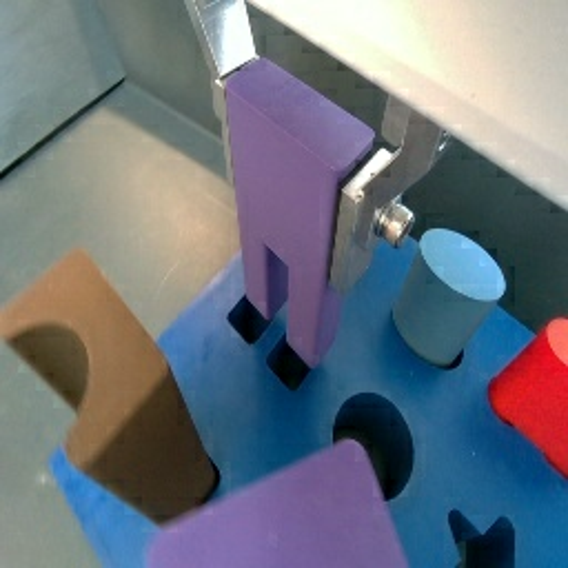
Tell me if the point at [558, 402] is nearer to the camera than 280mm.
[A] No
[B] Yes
[B]

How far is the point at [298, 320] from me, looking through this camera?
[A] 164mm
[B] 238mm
[A]

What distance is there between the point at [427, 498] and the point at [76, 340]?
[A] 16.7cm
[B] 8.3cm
[A]

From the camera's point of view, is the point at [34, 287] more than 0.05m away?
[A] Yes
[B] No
[A]

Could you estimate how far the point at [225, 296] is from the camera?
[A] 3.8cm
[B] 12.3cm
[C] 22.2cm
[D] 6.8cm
[C]

